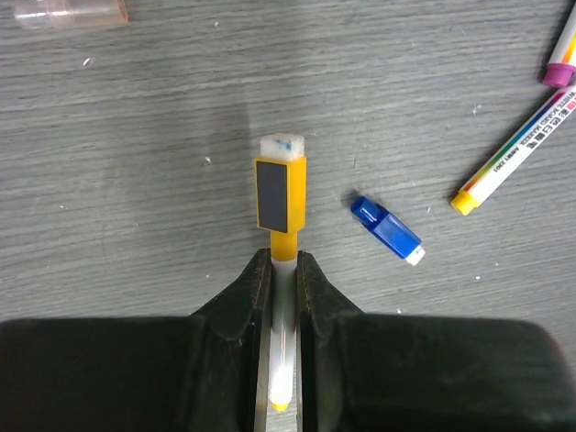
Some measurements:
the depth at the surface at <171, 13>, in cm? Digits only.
12.6

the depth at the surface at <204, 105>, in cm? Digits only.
13.8

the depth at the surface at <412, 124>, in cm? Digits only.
15.2

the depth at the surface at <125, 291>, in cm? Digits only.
15.8

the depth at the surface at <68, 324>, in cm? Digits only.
3.5

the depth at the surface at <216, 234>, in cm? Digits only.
15.6

